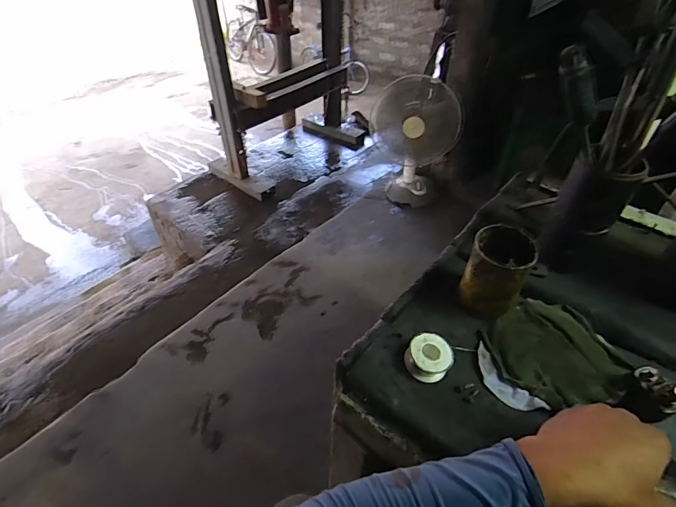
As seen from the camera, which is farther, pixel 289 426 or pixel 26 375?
pixel 26 375

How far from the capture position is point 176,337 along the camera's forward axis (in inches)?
62.07

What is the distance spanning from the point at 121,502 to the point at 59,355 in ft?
3.146

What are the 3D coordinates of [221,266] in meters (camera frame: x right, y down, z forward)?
(-0.695, 0.077, 2.374)

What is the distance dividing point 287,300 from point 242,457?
2.042 ft

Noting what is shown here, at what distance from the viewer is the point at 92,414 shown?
131.1 cm

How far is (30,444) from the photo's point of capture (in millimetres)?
1232

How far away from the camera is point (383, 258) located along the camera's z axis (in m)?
1.850

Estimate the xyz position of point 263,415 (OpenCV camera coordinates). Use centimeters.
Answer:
(-25.8, 56.2, 137.3)

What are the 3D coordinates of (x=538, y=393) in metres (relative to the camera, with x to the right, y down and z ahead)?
(0.237, 0.165, 0.470)

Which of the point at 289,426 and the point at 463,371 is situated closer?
the point at 463,371

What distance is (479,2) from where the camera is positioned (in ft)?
6.202

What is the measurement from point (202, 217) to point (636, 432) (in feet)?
8.602

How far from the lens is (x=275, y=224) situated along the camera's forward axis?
8.599 ft

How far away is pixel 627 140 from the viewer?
513 mm

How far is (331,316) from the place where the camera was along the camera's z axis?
1591 millimetres

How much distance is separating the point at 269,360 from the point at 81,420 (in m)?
0.628

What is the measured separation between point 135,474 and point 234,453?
0.292 metres

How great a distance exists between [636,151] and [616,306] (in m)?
0.211

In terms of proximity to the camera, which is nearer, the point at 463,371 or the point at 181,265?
the point at 463,371

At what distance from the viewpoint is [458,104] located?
7.016 feet

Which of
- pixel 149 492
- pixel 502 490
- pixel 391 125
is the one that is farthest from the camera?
pixel 391 125

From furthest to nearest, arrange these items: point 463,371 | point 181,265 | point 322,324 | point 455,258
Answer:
point 181,265 → point 322,324 → point 455,258 → point 463,371
